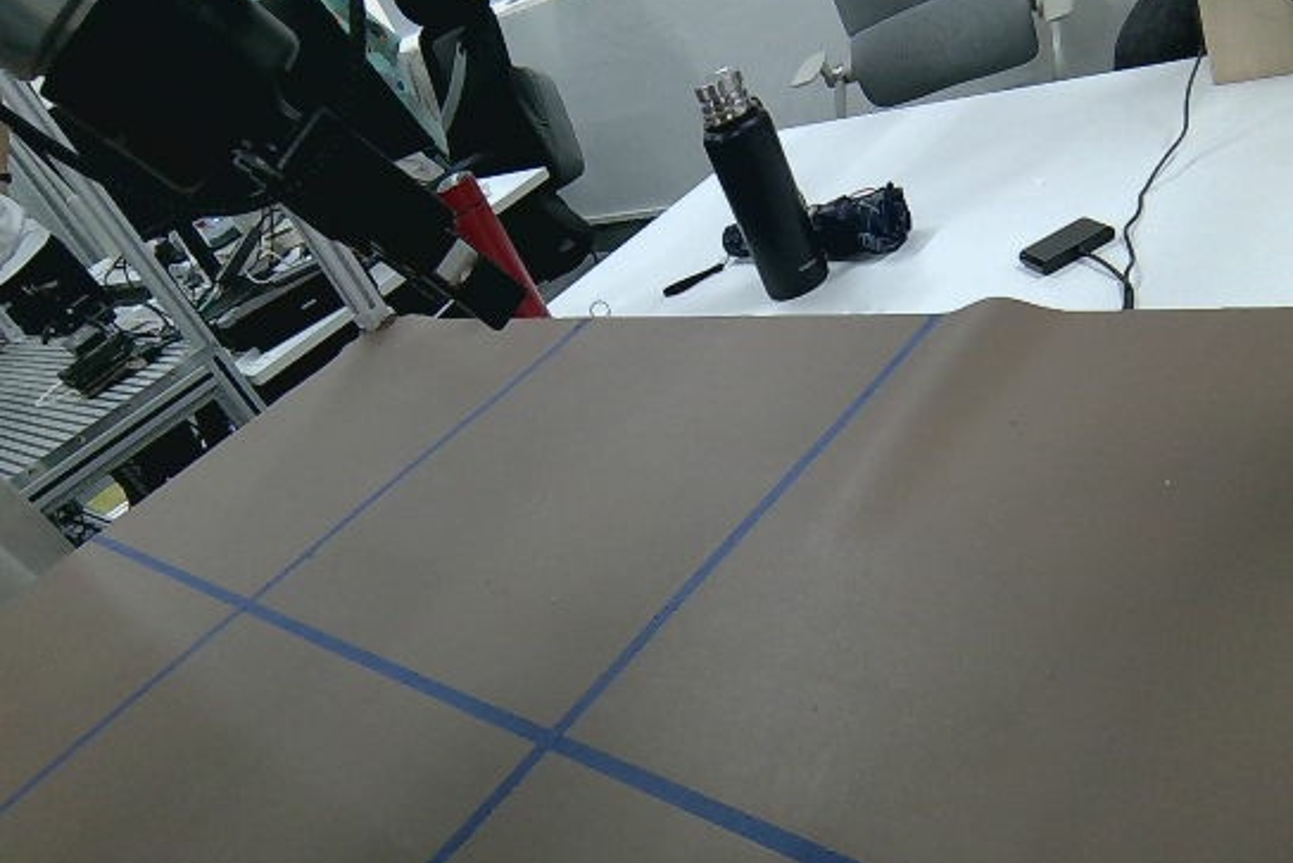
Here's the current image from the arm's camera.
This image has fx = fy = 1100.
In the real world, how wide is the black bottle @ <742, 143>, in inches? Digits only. 2.6
